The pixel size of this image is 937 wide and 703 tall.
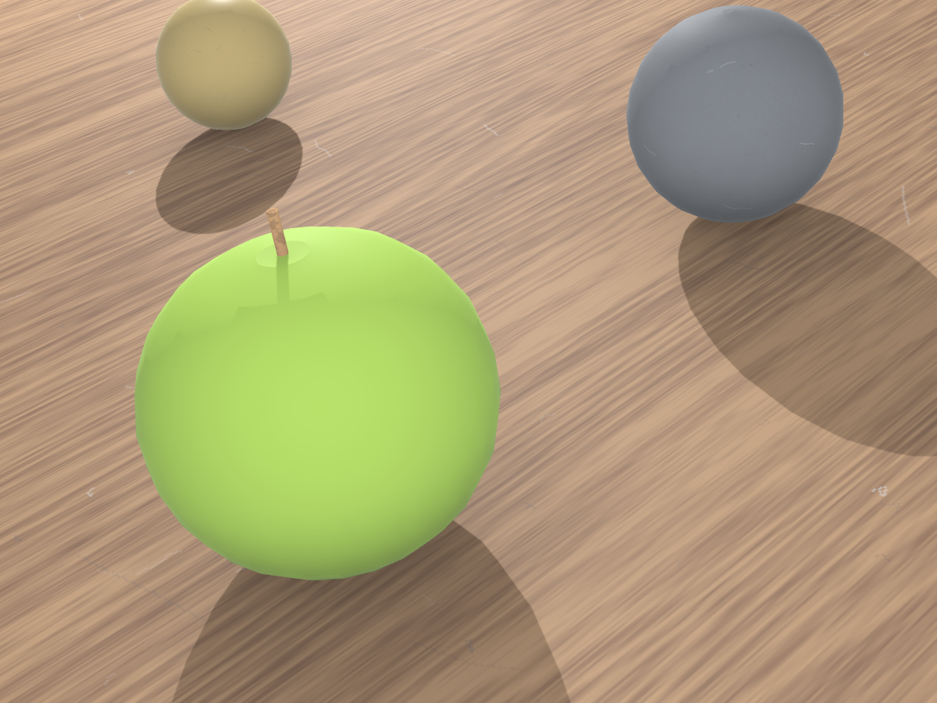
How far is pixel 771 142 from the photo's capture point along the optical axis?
0.387 metres

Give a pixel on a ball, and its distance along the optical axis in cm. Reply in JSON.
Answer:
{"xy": [223, 62], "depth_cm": 53.4}

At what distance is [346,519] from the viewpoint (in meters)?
0.270

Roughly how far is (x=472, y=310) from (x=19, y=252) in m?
0.263

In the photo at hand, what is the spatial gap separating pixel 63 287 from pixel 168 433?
0.689 feet

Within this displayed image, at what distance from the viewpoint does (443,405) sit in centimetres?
27.4

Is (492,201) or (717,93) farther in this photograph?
(492,201)

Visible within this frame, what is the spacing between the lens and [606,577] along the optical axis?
294mm

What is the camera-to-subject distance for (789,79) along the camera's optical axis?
38.6cm

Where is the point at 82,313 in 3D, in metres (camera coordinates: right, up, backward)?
(-0.129, 0.013, -0.444)

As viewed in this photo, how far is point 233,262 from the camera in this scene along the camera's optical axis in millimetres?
286

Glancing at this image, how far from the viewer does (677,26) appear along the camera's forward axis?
1.334 ft

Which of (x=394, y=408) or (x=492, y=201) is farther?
(x=492, y=201)

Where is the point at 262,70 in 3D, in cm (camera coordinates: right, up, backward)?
(-8.4, 11.4, -54.2)

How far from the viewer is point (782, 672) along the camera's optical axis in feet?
0.861

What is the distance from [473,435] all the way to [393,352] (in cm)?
2.8

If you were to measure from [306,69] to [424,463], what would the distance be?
1.289ft

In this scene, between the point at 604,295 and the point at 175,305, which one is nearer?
the point at 175,305
